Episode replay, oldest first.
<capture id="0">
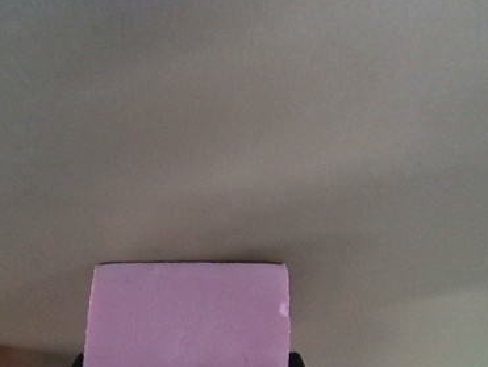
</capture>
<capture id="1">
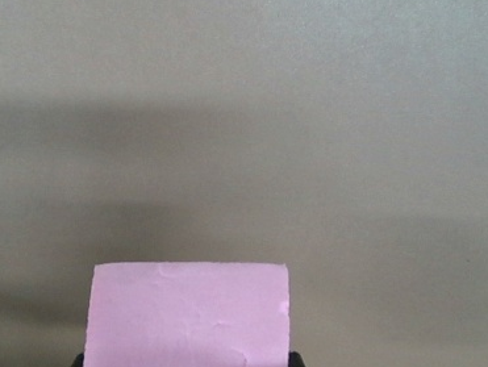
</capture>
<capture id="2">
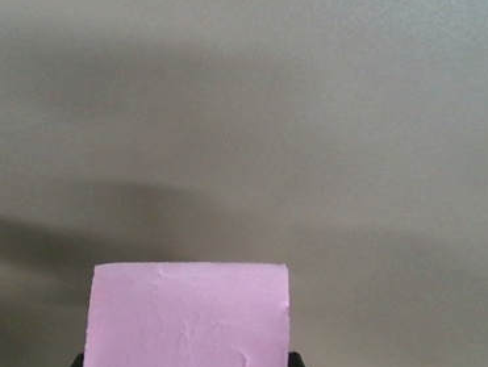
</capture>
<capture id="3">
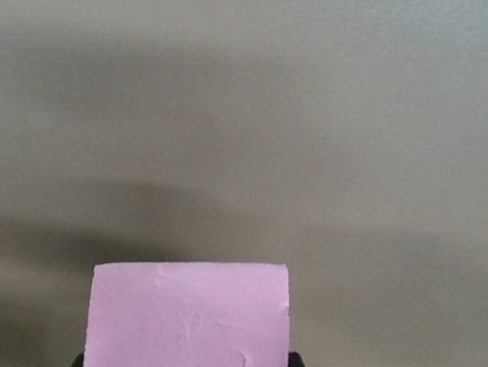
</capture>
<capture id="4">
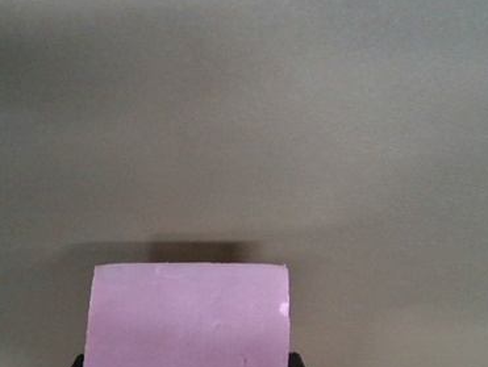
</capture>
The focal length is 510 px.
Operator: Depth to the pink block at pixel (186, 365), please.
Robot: From where the picture was taken, the pink block at pixel (186, 365) is about 131 mm away.
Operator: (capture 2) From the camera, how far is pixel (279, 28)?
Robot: The image puts pixel (279, 28) at a depth of 252 mm.
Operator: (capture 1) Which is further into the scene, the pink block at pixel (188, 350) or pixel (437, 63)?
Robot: In terms of distance to the camera, between the pink block at pixel (188, 350) and pixel (437, 63) the larger belongs to pixel (437, 63).
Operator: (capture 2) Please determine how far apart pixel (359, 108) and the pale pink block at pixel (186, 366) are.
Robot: The distance from pixel (359, 108) to the pale pink block at pixel (186, 366) is 172 mm.
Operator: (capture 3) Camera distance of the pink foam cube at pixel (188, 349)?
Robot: The pink foam cube at pixel (188, 349) has a depth from the camera of 136 mm.
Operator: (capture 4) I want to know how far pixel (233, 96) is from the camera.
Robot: The distance between the lens and pixel (233, 96) is 169 mm.
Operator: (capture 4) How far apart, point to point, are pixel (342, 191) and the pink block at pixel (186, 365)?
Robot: The Euclidean distance from pixel (342, 191) to the pink block at pixel (186, 365) measures 86 mm.
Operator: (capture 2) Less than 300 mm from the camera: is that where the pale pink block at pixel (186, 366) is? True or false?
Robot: True
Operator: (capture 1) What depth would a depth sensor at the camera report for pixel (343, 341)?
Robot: Pixel (343, 341) appears at a camera distance of 334 mm.
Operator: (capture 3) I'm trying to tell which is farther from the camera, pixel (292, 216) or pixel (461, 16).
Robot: Out of pixel (292, 216) and pixel (461, 16), the one further from the camera is pixel (292, 216).
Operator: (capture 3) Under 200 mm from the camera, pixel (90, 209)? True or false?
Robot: False
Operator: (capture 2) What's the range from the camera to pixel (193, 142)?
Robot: The camera is separated from pixel (193, 142) by 275 mm.
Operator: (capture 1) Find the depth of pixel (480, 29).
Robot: The range from the camera to pixel (480, 29) is 279 mm.
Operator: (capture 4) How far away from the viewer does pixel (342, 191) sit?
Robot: The distance from the camera to pixel (342, 191) is 185 mm.
